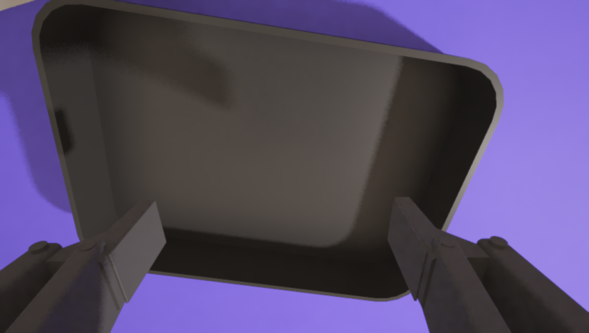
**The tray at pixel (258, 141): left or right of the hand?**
left

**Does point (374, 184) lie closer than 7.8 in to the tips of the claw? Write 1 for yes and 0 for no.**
1

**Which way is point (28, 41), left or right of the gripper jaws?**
left

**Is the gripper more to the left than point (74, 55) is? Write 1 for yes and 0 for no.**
0

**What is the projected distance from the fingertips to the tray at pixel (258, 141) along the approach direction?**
~6.7 cm

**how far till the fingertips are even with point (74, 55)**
~5.6 cm

